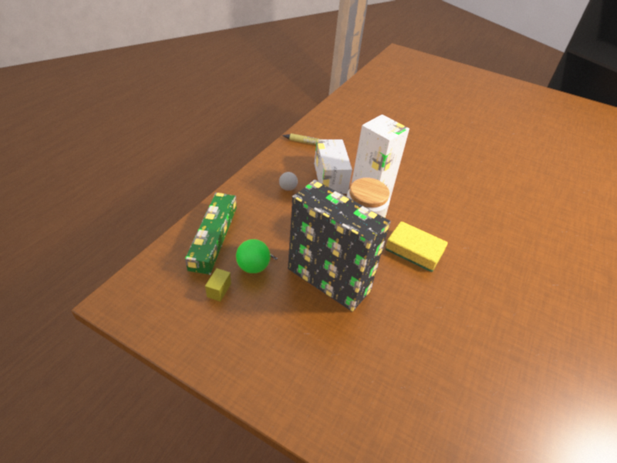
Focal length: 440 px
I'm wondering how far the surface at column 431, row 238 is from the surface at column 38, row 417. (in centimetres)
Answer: about 125.2cm
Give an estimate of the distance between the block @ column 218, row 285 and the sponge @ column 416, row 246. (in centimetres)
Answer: about 40.8cm
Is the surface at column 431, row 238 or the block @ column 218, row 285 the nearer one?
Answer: the block @ column 218, row 285
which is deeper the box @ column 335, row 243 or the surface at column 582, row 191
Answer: the surface at column 582, row 191
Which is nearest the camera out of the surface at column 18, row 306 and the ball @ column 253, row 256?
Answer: the ball @ column 253, row 256
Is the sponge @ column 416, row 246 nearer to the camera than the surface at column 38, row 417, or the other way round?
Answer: the sponge @ column 416, row 246
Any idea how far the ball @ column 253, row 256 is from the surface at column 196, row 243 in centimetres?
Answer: about 12.6cm
